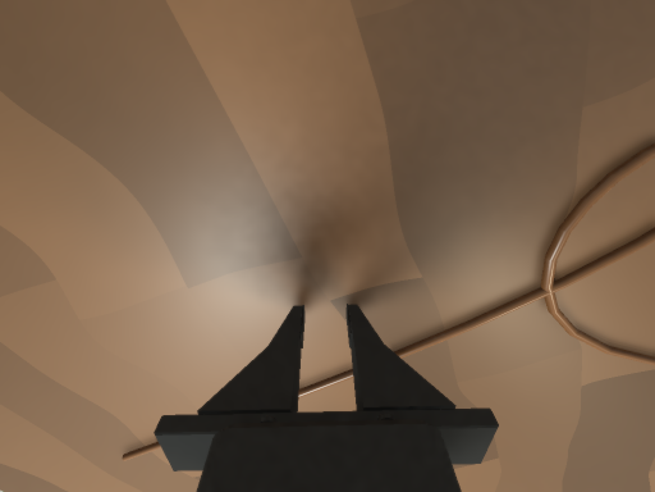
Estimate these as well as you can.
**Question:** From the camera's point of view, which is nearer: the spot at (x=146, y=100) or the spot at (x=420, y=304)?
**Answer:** The spot at (x=146, y=100).

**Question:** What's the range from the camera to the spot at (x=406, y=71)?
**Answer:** Approx. 9.8 centimetres.

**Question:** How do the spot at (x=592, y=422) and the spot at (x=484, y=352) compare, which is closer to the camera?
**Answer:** The spot at (x=484, y=352).

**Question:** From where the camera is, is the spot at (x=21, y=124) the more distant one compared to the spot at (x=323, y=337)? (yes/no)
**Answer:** No.

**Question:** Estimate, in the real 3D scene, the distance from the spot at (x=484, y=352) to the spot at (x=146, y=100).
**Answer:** Approx. 19.9 centimetres.

